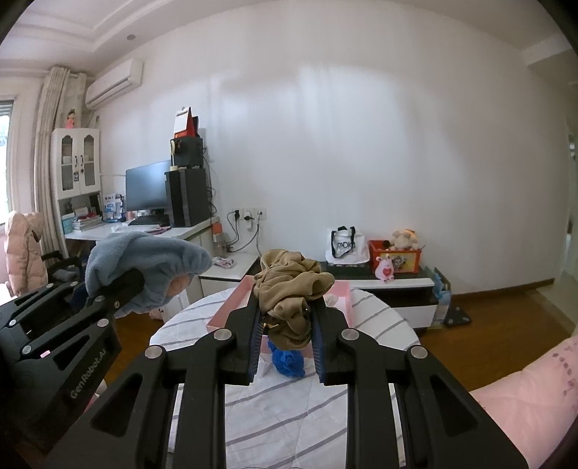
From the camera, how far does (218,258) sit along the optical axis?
1.680 meters

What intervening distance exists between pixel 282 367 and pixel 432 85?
77.04 inches

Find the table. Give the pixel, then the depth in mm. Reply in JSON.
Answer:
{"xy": [287, 410], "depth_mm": 279}

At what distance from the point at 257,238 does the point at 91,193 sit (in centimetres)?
210.9

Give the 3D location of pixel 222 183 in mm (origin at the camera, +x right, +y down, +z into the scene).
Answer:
(-517, -402, 1714)

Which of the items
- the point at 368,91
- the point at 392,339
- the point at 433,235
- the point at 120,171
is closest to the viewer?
the point at 392,339

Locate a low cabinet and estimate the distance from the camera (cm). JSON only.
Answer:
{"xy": [398, 288], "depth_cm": 129.2}

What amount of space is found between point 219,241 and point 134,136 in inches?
56.95

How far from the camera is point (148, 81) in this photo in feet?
5.188

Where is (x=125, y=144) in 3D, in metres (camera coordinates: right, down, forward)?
(-1.701, -0.940, 1.798)

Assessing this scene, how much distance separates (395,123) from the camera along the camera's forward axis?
4.468ft

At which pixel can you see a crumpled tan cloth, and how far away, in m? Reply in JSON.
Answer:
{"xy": [291, 288], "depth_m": 0.099}

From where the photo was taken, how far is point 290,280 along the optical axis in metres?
0.105

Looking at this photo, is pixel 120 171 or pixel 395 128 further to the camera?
pixel 120 171

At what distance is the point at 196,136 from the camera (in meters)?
1.520

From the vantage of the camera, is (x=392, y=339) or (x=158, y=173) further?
(x=158, y=173)

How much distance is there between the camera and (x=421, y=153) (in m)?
1.383

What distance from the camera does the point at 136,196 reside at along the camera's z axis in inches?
68.70

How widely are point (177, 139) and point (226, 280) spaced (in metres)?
1.049

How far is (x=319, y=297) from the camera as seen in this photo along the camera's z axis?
10.2 centimetres
